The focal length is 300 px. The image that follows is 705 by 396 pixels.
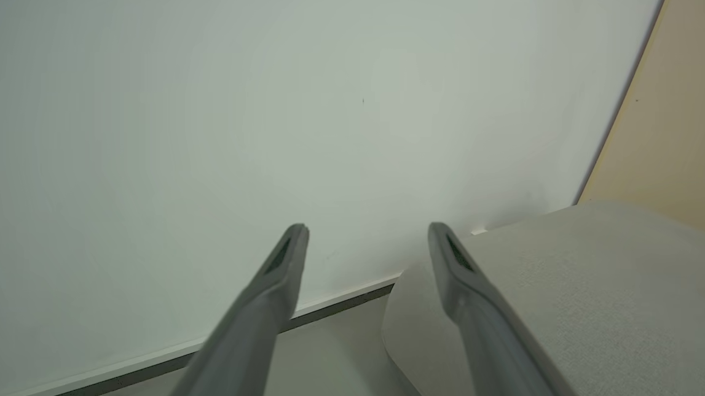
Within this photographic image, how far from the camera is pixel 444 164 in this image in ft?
2.740

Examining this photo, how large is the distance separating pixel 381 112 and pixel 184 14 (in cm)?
38.9

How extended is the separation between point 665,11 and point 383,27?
1.290 meters

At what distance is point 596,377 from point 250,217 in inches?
24.29

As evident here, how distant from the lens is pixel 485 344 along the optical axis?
0.205 ft

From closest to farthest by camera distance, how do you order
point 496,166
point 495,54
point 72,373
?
point 72,373 < point 495,54 < point 496,166

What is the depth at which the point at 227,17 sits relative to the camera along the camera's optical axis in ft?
1.499

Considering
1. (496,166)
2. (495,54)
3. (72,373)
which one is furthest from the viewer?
(496,166)

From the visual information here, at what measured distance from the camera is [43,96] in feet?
1.263

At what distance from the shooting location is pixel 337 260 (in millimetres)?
773

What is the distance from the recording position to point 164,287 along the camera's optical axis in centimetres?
56.8

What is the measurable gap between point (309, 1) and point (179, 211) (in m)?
0.424

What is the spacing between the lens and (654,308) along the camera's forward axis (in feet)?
1.528

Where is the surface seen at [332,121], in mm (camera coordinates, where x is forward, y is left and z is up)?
(612, 40, 155)

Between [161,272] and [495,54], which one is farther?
[495,54]

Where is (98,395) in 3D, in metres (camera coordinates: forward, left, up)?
(0.571, 0.514, -0.400)

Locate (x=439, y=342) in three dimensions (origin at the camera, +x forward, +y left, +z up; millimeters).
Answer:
(519, -158, -261)

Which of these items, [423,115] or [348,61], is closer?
[348,61]

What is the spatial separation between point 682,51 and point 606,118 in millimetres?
355

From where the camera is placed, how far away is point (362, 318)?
86.3 centimetres

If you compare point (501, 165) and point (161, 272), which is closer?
point (161, 272)

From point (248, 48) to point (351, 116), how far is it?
0.230 meters

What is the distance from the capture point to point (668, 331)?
16.58 inches
